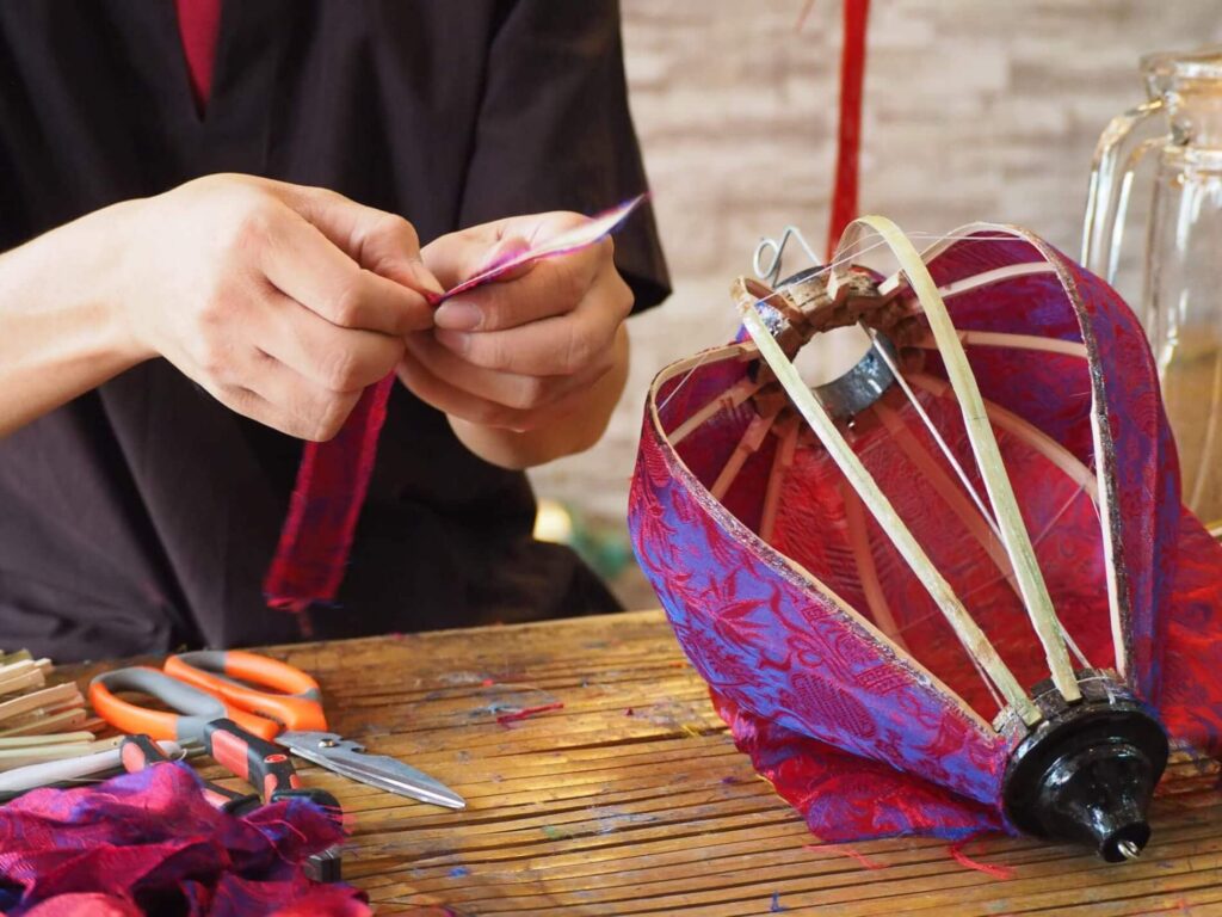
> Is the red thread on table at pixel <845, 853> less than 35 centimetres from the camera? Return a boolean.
false
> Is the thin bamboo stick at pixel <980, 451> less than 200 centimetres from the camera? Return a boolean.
true
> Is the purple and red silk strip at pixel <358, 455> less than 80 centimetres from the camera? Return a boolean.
false
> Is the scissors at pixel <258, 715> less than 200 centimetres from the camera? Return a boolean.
true
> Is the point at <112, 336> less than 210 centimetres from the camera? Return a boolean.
true
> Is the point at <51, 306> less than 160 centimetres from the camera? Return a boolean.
true
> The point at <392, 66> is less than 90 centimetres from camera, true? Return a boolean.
false
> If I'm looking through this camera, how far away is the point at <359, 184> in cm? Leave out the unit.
121.1
